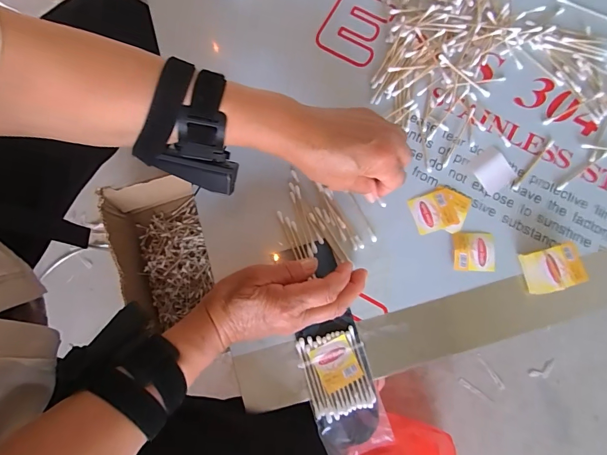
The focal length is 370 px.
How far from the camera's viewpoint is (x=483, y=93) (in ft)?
1.35

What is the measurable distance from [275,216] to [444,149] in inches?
7.83

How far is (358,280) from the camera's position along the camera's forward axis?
0.35 metres

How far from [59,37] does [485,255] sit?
40.6 centimetres

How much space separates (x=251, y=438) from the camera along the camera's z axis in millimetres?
335

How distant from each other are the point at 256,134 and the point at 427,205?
20.1 centimetres

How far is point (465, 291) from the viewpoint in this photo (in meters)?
0.38

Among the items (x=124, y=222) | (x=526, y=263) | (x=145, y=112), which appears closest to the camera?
(x=145, y=112)

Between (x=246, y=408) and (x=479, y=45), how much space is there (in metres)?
0.46

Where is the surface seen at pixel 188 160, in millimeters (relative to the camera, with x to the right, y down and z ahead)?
(-97, -57, 314)

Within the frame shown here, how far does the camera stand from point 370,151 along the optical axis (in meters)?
0.30

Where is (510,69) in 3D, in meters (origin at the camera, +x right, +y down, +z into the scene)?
(0.235, -0.179, 0.421)

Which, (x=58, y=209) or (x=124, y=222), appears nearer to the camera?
(x=58, y=209)

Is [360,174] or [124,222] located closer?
[360,174]

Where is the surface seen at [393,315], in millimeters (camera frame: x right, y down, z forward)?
(90, 88, 373)

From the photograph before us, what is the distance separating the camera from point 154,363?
0.931 ft

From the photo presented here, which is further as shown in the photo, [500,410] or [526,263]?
[500,410]

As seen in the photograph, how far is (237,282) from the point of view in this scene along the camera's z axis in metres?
0.32

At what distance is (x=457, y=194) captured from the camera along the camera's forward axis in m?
0.40

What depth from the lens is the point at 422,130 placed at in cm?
40.8

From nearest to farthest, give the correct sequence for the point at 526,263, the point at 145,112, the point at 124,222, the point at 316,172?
1. the point at 145,112
2. the point at 316,172
3. the point at 526,263
4. the point at 124,222

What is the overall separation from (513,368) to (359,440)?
615mm

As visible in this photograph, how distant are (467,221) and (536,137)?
12.6 cm
